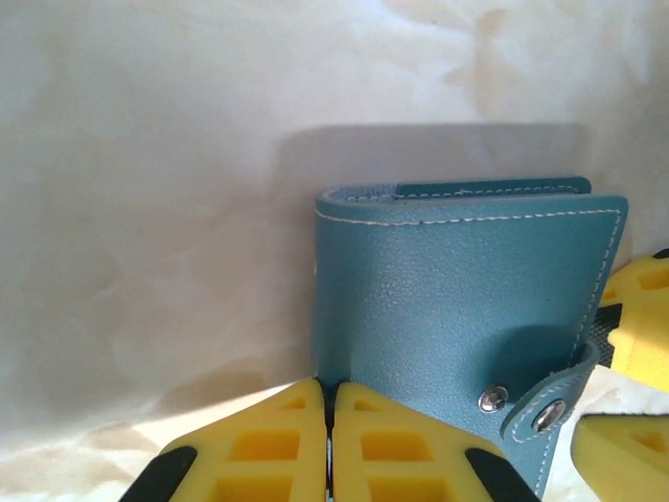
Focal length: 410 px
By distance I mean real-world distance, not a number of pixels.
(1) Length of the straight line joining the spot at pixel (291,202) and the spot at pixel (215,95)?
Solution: Best guess: 2.5 cm.
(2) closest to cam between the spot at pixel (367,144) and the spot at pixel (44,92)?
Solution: The spot at pixel (44,92) is closest.
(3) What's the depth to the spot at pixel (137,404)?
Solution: Somewhere near 8.9 cm.
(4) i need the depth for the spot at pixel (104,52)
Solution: Estimated at 6.6 cm.
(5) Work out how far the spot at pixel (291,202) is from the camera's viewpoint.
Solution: Looks like 8.6 cm.
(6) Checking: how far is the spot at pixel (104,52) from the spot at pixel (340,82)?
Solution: ~4.1 cm
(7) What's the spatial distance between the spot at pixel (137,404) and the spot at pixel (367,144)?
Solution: roughly 7.5 cm
